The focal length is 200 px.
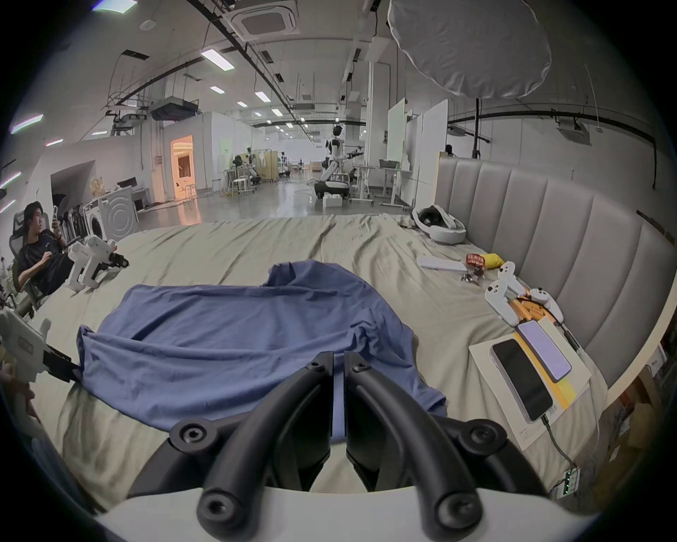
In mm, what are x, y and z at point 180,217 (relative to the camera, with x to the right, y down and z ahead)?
(-3432, -1175, 3395)

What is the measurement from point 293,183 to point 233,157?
2.512 m

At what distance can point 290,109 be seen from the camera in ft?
17.684

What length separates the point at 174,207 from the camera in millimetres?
4222

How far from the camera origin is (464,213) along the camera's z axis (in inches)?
28.43

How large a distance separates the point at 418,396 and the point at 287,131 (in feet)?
24.854

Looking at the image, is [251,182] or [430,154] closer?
[430,154]

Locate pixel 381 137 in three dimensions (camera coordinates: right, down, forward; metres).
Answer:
(1.181, -3.699, 4.661)

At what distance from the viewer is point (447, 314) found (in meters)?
0.362

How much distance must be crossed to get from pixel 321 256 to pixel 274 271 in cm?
18.6

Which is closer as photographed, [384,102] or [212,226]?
[212,226]

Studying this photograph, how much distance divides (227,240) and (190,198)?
21.241ft

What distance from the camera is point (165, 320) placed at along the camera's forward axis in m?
0.298

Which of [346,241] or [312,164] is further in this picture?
[312,164]

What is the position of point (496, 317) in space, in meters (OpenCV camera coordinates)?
(0.350, 0.100, 0.347)

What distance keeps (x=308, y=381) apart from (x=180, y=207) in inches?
246.11

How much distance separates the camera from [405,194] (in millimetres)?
3681

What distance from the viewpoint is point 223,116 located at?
472.9cm

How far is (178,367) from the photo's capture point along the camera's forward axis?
0.224 m

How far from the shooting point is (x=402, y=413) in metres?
0.054

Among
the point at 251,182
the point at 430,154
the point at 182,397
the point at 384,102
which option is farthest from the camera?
the point at 251,182

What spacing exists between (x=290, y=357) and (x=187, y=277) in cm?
38.7

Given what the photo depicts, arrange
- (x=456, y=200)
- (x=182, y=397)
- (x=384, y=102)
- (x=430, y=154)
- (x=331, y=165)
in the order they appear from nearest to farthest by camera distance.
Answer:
(x=182, y=397)
(x=456, y=200)
(x=430, y=154)
(x=331, y=165)
(x=384, y=102)
